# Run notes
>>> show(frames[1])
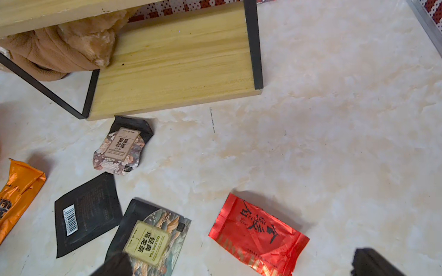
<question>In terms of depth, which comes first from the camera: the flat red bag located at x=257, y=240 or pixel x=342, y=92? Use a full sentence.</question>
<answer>Checking the flat red bag located at x=257, y=240 against pixel x=342, y=92, the one with less depth is the flat red bag located at x=257, y=240.</answer>
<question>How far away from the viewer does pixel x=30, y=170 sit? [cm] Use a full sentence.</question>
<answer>From where the picture was taken, pixel x=30, y=170 is about 38.0 centimetres away.</answer>
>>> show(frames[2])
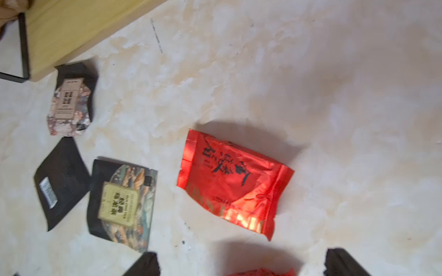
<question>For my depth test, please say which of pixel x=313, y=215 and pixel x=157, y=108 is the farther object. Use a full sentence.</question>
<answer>Checking pixel x=313, y=215 against pixel x=157, y=108, the farther from the camera turns out to be pixel x=157, y=108.</answer>
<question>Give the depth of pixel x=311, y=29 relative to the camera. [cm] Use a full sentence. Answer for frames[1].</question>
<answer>Measured from the camera, pixel x=311, y=29 is 41.0 centimetres away.</answer>
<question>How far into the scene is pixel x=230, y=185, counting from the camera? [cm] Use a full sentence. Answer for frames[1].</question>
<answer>Along the camera's viewing axis, pixel x=230, y=185 is 32.1 centimetres out.</answer>
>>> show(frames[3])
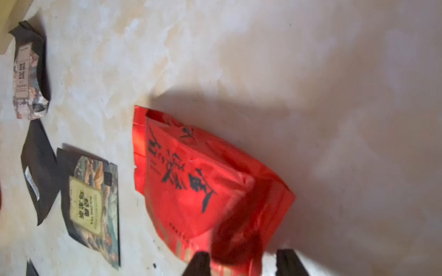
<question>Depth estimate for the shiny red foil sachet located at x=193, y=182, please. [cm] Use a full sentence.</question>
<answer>From where the picture was taken, the shiny red foil sachet located at x=193, y=182 is about 9.6 centimetres away.</answer>
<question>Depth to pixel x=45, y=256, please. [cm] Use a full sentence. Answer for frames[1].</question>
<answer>Relative to the camera, pixel x=45, y=256 sits at a depth of 33.5 centimetres.</answer>
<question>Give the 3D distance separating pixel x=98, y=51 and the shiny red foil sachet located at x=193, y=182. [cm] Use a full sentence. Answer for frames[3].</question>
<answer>The distance from pixel x=98, y=51 to the shiny red foil sachet located at x=193, y=182 is 14.1 centimetres.</answer>
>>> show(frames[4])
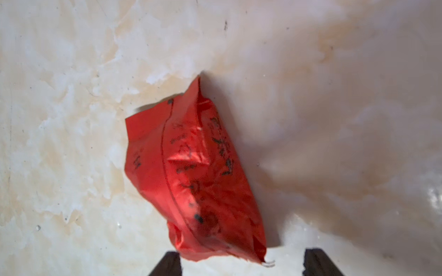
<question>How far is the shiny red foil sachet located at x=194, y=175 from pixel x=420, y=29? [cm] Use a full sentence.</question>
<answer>The segment joining the shiny red foil sachet located at x=194, y=175 and pixel x=420, y=29 has a length of 10.0 centimetres.</answer>
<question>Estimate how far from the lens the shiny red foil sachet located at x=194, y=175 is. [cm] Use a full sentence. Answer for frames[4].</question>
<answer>The distance from the camera to the shiny red foil sachet located at x=194, y=175 is 10.1 centimetres.</answer>
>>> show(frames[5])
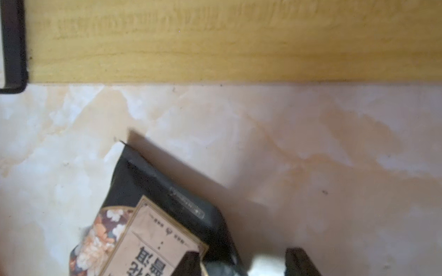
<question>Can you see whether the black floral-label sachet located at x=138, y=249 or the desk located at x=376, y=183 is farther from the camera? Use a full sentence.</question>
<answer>Of the black floral-label sachet located at x=138, y=249 and the desk located at x=376, y=183, the one farther from the camera is the black floral-label sachet.</answer>
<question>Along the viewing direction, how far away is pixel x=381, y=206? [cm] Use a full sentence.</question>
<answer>Seen from the camera, pixel x=381, y=206 lies at a depth of 8.5 centimetres.</answer>
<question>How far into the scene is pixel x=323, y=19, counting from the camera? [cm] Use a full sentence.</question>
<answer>Pixel x=323, y=19 has a depth from the camera of 7.9 centimetres.</answer>
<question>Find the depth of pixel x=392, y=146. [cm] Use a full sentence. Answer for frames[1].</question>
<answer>The distance from the camera to pixel x=392, y=146 is 29.5 centimetres.</answer>
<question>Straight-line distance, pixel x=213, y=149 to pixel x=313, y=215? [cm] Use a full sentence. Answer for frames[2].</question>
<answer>The actual distance between pixel x=213, y=149 and pixel x=313, y=215 is close to 9.6 centimetres.</answer>
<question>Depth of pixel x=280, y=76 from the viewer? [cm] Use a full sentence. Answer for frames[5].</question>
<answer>Pixel x=280, y=76 lies at roughly 8.5 centimetres from the camera.</answer>
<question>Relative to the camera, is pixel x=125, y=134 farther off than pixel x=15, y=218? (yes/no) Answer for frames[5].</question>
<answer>No.</answer>
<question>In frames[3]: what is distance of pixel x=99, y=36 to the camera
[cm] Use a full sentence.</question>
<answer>Relative to the camera, pixel x=99, y=36 sits at a depth of 18.1 centimetres.</answer>
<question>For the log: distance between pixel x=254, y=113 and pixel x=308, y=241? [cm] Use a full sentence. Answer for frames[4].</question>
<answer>In the real scene, pixel x=254, y=113 and pixel x=308, y=241 are separated by 6.5 centimetres, point to point.</answer>
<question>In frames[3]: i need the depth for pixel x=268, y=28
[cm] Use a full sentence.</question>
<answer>Pixel x=268, y=28 sits 10.1 centimetres from the camera.</answer>
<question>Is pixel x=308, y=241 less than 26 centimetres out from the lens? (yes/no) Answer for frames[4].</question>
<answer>Yes.</answer>
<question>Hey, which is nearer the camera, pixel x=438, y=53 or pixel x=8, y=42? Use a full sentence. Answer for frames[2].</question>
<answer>Of pixel x=438, y=53 and pixel x=8, y=42, the camera is closer to pixel x=438, y=53.</answer>
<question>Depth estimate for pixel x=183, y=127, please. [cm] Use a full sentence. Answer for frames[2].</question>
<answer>In camera coordinates, pixel x=183, y=127 has a depth of 24.6 centimetres.</answer>
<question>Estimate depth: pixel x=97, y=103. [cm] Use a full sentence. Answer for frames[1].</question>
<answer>The range from the camera to pixel x=97, y=103 is 41.9 centimetres.</answer>
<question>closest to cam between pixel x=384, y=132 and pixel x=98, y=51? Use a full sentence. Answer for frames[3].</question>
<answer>Comparing pixel x=384, y=132 and pixel x=98, y=51, the smaller distance from the camera belongs to pixel x=384, y=132.</answer>
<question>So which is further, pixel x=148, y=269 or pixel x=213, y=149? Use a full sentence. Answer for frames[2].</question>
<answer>Of the two, pixel x=148, y=269 and pixel x=213, y=149, the farther is pixel x=213, y=149.</answer>
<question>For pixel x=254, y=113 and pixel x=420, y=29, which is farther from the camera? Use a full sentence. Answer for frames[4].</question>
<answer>Out of pixel x=254, y=113 and pixel x=420, y=29, the one further from the camera is pixel x=254, y=113.</answer>
